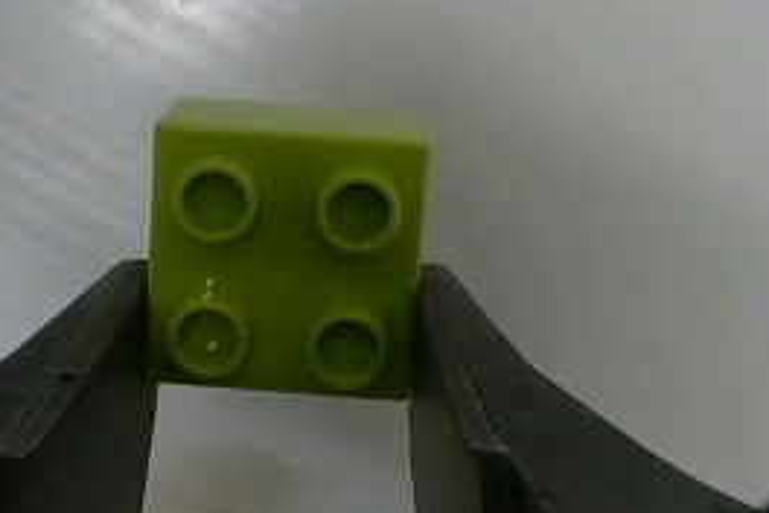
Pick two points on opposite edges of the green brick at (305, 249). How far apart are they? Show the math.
Real size ≈ 3.1 cm
Edge pixels: (151, 237), (420, 259)
Size in the image = √((420 - 151)² + (259 - 237)²) = 270 px
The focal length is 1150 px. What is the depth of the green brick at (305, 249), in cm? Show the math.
Distance from the camera = focal length × real size / size in the image = 1150 × 3.1 / 270 = 13.2 cm
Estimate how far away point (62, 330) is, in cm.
11.7
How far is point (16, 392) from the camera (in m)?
0.099
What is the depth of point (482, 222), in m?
0.194
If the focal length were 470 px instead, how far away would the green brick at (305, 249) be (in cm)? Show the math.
Distance from the camera = focal length × real size / size in the image = 470 × 3.1 / 270 = 5.4 cm
